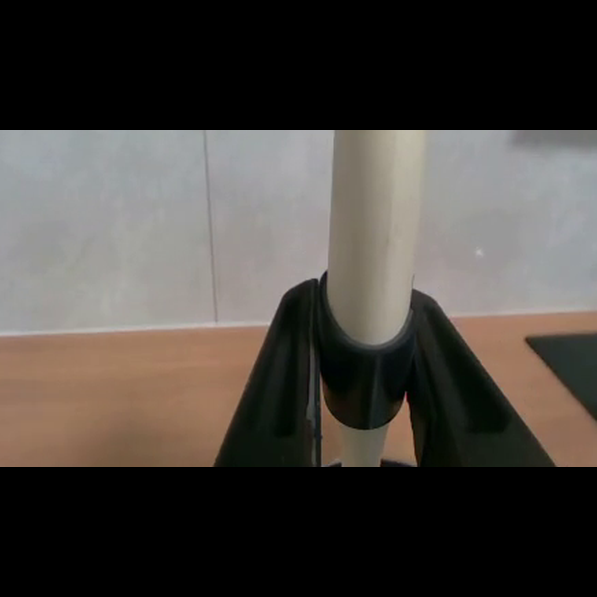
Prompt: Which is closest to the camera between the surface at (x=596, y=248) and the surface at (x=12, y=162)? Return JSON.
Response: {"estimate": "surface at (x=12, y=162)"}

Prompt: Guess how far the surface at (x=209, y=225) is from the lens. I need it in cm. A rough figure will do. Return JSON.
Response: {"estimate_cm": 64}

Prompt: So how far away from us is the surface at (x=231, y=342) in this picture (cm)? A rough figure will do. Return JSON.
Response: {"estimate_cm": 66}

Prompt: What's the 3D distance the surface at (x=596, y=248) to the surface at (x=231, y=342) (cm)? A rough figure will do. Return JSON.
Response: {"estimate_cm": 57}

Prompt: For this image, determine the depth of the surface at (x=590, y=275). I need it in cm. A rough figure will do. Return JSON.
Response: {"estimate_cm": 68}

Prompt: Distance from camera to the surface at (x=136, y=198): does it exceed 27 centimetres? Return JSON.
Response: {"estimate": true}

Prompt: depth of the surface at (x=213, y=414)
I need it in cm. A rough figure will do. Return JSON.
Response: {"estimate_cm": 54}

